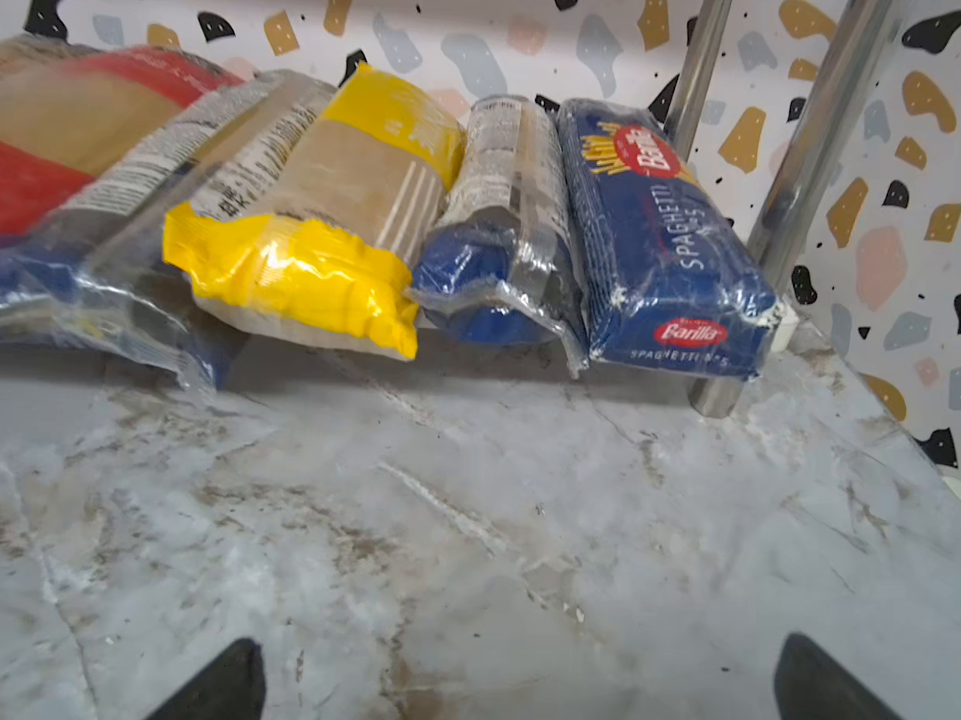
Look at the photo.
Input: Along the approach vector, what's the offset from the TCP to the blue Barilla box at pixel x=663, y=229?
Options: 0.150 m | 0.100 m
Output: 0.150 m
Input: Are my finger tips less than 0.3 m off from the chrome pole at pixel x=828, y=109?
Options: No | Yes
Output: Yes
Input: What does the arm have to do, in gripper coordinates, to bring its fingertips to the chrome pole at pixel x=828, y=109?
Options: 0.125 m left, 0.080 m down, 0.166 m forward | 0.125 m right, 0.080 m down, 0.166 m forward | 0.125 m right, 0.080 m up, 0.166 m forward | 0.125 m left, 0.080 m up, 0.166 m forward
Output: 0.125 m right, 0.080 m up, 0.166 m forward
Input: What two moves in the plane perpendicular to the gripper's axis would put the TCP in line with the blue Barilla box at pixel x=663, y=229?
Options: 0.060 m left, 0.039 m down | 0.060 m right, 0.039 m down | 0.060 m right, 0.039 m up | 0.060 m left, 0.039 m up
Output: 0.060 m right, 0.039 m up
